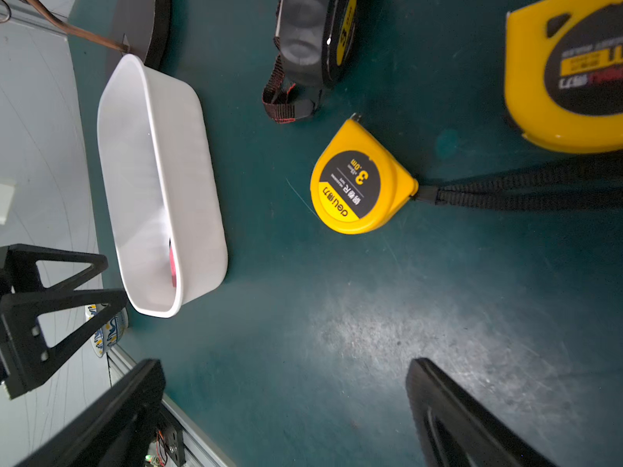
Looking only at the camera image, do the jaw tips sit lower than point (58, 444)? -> no
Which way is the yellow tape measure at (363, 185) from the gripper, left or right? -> right
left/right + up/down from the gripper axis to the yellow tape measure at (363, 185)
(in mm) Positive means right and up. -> (49, 40)
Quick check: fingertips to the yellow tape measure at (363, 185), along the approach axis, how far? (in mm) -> 86
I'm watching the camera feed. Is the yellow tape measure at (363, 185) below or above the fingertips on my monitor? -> above
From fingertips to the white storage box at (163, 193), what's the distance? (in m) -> 0.184
